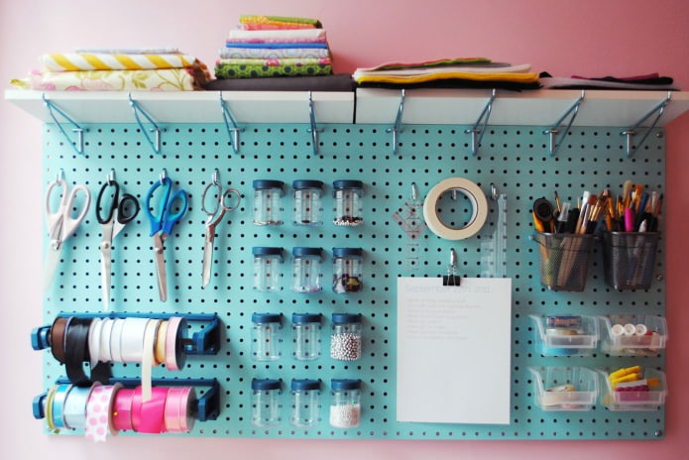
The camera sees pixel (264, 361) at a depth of 113.6 cm.
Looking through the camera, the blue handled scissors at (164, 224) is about 111.0 cm away.
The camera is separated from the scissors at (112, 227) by 111.8 cm.
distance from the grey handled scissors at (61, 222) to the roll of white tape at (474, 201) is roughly 77.5 cm
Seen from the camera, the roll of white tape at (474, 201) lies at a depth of 111.7 cm.
